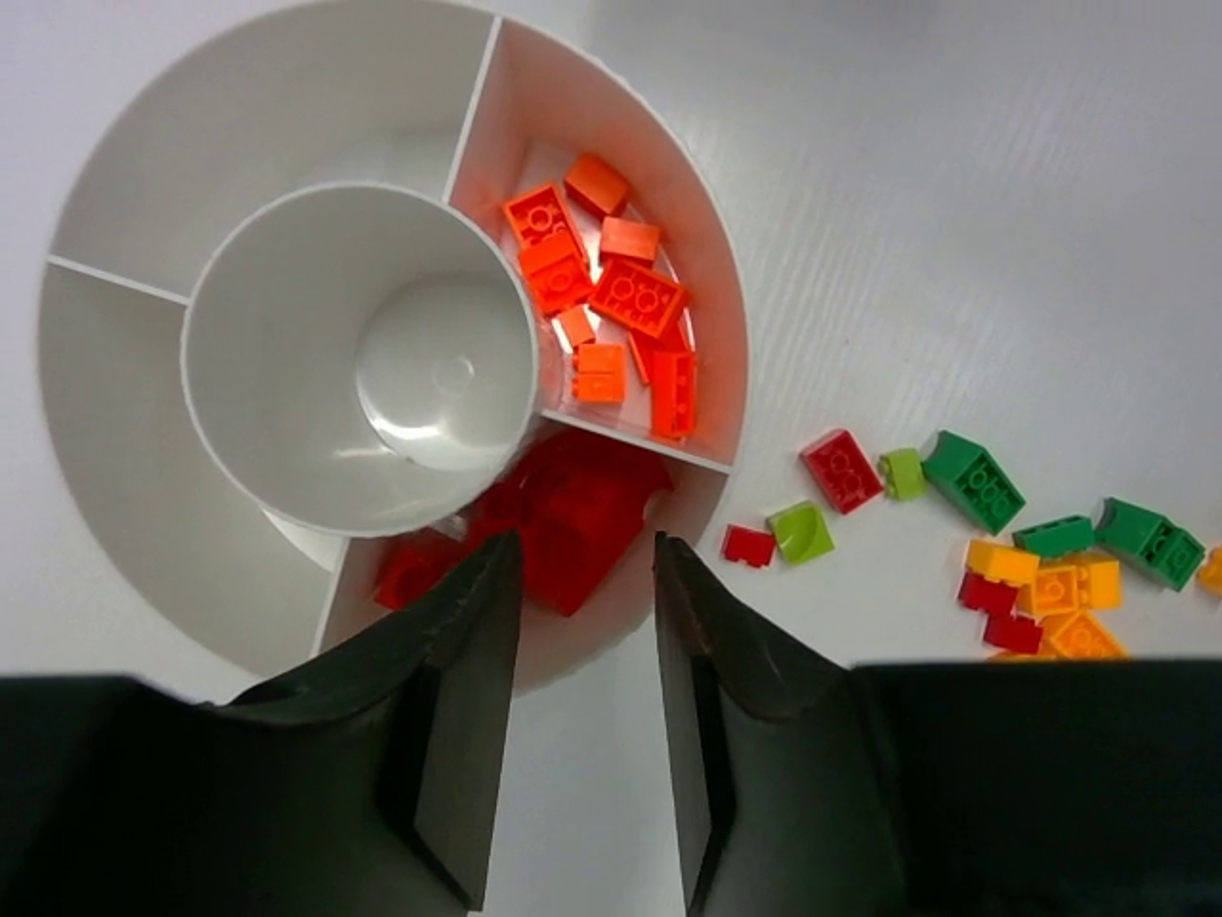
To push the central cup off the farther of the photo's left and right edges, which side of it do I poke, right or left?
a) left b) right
a)
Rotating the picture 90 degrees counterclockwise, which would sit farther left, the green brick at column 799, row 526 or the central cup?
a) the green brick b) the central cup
b)
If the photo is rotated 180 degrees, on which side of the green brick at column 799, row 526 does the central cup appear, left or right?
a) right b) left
a)
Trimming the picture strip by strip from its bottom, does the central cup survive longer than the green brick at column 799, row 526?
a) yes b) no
a)
